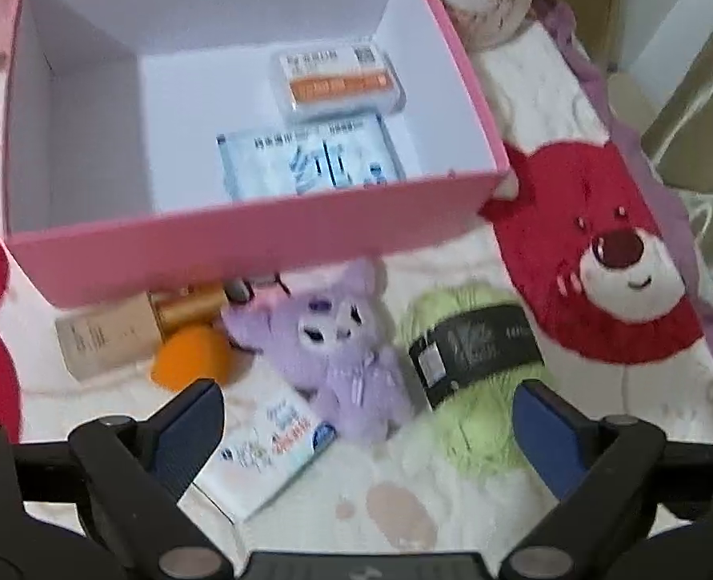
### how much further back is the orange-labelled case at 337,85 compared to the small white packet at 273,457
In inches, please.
Approximately 3.4 inches.

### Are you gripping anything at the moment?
No, your gripper is open and isn't holding anything.

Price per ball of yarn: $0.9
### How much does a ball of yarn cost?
A ball of yarn costs $0.9.

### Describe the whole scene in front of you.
An open pink box with a white interior sits on a light bedspread-like fabric decorated with a red bear face, and two packets lie inside it. In front of the box are a purple plush toy, a ball of green yarn with a black label, an orange item, a white packet and a beige box. Your open gripper's two fingers reach in from the bottom of the view.

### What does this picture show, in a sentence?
It shows your open gripper over a patterned fabric with a purple plush toy, green yarn and other small items lying in front of an open pink box.

